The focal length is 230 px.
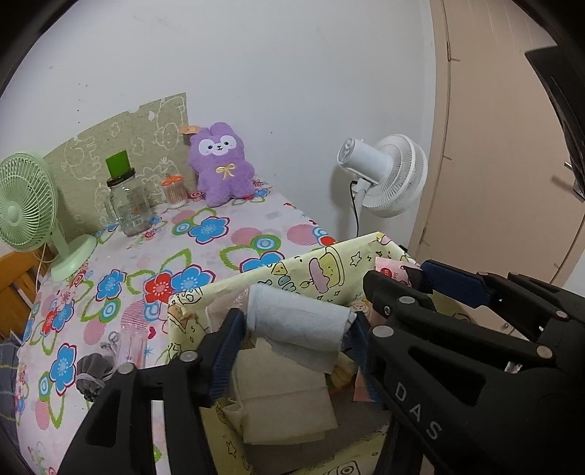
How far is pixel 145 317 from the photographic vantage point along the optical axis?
0.247 m

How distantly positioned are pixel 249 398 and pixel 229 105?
0.621 metres

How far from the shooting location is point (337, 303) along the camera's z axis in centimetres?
22.2

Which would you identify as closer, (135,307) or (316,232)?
(135,307)

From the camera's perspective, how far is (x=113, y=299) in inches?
10.61

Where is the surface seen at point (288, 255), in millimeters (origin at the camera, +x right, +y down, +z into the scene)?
(-9, 0, 332)

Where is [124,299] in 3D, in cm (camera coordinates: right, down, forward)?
(-26.4, 6.7, 27.1)

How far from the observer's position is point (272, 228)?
0.392 m

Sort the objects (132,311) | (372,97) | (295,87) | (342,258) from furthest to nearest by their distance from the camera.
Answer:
(372,97)
(295,87)
(132,311)
(342,258)

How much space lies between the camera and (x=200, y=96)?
0.428 m

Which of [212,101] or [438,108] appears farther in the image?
[438,108]

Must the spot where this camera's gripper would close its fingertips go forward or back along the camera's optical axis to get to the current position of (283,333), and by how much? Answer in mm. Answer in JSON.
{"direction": "back", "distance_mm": 24}

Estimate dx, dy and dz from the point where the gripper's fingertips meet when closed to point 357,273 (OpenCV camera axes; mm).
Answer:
(60, -18, 80)

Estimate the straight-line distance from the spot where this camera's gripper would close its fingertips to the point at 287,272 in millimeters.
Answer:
51

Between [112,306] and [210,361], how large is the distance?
0.319 m

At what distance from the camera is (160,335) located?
228 mm

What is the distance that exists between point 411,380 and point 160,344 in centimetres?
26.9

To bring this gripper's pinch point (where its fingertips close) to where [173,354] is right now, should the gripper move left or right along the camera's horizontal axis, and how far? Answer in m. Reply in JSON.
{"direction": "left", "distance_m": 0.074}

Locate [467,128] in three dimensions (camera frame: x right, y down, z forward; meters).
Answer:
(0.750, -0.554, 0.639)

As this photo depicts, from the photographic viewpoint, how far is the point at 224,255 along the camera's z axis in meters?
0.341

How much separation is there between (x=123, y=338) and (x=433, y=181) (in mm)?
1273

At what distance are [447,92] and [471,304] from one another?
42.96 inches

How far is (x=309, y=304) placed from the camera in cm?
11.0

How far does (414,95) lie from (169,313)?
3.689 feet

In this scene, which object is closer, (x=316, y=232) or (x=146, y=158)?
(x=316, y=232)

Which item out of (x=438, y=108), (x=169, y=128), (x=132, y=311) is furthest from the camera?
(x=438, y=108)

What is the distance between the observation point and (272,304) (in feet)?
0.372
